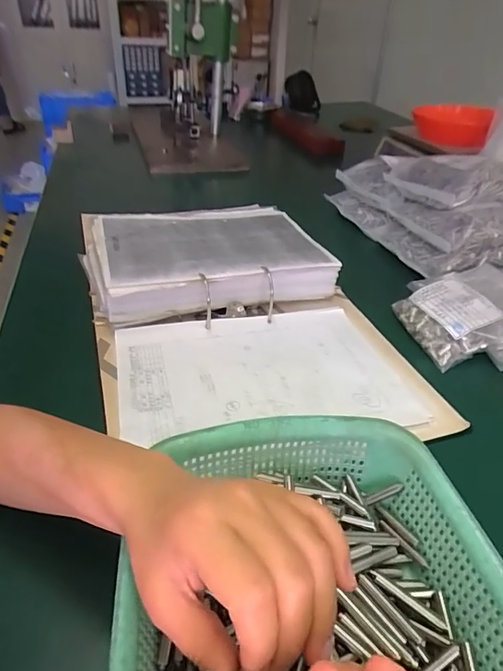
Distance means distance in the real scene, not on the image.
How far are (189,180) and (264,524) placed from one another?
973 millimetres

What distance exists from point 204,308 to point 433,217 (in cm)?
38.8

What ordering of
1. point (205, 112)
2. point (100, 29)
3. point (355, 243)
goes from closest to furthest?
1. point (355, 243)
2. point (205, 112)
3. point (100, 29)

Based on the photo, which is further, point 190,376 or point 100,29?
point 100,29

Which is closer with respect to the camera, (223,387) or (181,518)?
(181,518)

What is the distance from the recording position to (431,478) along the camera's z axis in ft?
1.04

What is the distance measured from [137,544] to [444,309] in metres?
0.46

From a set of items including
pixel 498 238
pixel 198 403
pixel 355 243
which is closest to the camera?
pixel 198 403

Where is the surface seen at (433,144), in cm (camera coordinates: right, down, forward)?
(36.1, -37.9, 88.4)

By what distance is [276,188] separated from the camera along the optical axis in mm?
957

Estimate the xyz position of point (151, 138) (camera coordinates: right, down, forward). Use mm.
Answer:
(-247, -488, 1105)

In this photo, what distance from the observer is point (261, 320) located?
563mm

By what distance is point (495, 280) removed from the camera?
579 mm

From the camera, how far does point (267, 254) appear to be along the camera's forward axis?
1.897ft

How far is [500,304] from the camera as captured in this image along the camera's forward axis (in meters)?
0.54

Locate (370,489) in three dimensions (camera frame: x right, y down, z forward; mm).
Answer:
(96, 125, 361)

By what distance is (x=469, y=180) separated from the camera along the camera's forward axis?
667mm

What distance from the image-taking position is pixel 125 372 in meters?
0.47

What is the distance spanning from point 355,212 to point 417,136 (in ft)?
0.80

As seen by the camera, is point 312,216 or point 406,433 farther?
point 312,216

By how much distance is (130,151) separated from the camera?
3.644 feet

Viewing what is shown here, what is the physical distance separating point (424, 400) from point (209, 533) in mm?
345

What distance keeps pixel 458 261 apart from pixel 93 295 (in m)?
0.53
